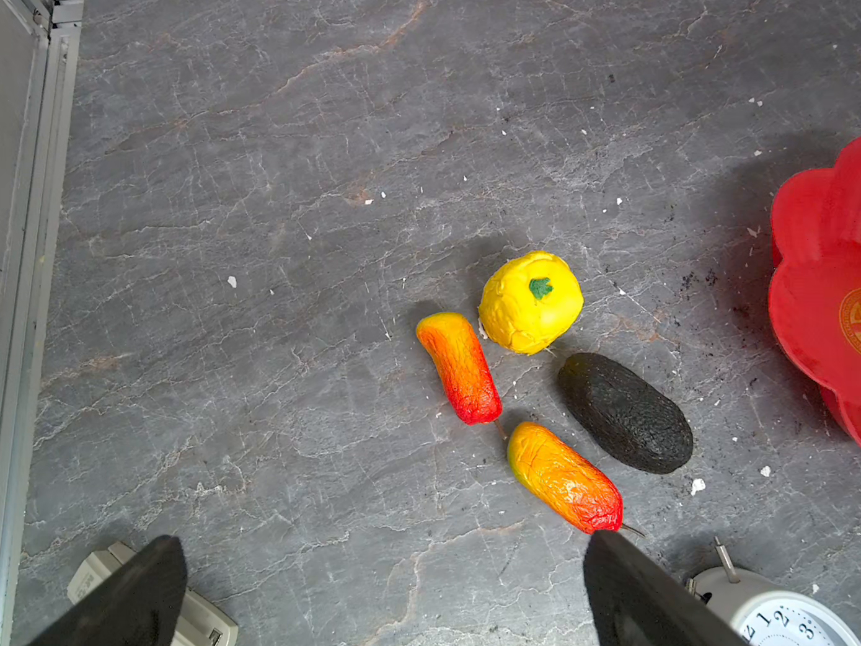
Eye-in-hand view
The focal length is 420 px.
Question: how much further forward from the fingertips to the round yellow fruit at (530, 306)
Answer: 18.4 centimetres

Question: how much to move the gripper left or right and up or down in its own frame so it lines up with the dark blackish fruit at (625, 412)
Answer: Right 15.9 centimetres, then down 8.1 centimetres

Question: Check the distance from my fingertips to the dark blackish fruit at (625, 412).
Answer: 23.8 centimetres

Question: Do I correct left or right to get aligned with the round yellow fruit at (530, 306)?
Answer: Right

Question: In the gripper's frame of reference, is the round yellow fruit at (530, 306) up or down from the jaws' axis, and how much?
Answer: Down 2.1 centimetres

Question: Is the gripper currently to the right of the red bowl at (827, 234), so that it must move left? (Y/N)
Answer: N

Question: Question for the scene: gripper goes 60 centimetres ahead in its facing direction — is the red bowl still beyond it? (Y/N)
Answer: N

